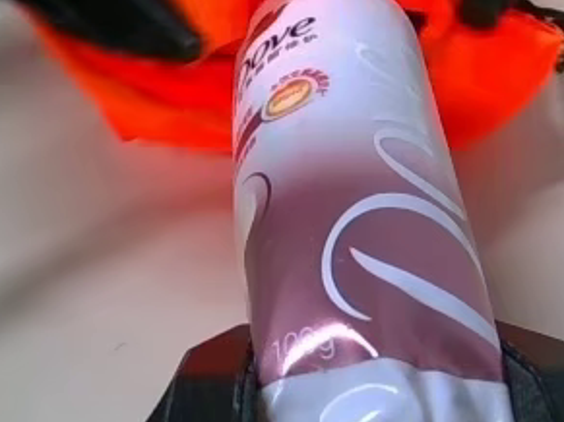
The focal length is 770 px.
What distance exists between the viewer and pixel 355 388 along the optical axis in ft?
0.242

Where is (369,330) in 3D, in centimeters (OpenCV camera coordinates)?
(0.9, 1.3, 7.9)

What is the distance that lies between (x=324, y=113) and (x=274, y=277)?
1.38 inches

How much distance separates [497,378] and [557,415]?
1.0 centimetres

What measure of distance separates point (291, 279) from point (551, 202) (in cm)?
14.0

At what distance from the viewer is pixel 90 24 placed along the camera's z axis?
15.3 centimetres

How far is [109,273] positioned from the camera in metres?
0.206

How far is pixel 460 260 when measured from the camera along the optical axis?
91 mm

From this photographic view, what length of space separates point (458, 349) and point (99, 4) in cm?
10.2

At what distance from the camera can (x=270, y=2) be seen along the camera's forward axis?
0.144m

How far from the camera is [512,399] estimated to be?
0.080m

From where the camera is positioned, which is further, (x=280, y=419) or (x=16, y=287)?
(x=16, y=287)

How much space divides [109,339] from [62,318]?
16 millimetres

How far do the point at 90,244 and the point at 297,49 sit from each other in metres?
0.105

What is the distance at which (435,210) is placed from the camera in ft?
0.320

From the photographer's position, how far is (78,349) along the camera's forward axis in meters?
0.189

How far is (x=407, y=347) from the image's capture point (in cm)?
7.7

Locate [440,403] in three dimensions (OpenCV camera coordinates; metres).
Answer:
(0.016, 0.019, 0.073)

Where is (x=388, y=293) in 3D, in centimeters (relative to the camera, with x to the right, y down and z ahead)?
(1.2, 0.9, 8.2)
